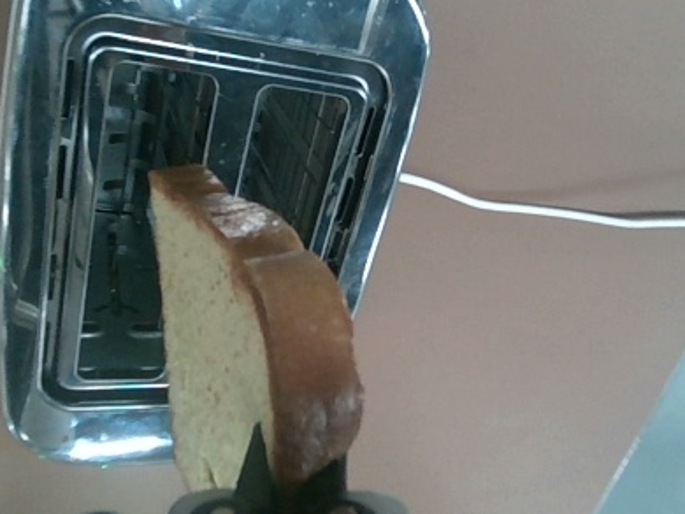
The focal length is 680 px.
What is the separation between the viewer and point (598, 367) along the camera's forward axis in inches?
28.11

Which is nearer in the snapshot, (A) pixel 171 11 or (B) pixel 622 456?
(A) pixel 171 11

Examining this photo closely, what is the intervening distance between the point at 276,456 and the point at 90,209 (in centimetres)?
15.8

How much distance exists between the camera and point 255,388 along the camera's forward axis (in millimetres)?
141

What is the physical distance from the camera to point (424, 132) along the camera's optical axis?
497 mm

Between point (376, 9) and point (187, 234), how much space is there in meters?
0.122

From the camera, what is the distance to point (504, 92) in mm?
501

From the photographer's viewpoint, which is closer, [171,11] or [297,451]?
[297,451]

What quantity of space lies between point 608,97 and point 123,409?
43.3 centimetres

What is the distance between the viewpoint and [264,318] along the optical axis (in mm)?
135

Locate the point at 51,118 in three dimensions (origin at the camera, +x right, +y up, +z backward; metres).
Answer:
(-0.100, 0.048, -0.231)

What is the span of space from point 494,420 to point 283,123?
0.504 meters

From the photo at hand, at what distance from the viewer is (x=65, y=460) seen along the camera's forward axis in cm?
31.0

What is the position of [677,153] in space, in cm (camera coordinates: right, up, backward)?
(29.5, 9.2, -59.1)

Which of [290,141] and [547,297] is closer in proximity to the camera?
[290,141]

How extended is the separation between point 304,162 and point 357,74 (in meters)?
0.049

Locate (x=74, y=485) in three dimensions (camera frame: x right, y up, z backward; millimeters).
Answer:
(-218, -186, -564)

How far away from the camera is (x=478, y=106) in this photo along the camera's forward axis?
0.500m

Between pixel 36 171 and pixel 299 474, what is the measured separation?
0.529 ft

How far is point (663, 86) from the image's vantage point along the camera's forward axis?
54.8 cm

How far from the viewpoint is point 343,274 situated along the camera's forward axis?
0.307 m

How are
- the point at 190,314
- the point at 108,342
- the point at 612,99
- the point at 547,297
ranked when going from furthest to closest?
the point at 547,297, the point at 612,99, the point at 108,342, the point at 190,314

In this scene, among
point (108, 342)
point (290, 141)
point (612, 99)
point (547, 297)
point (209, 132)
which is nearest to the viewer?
point (209, 132)
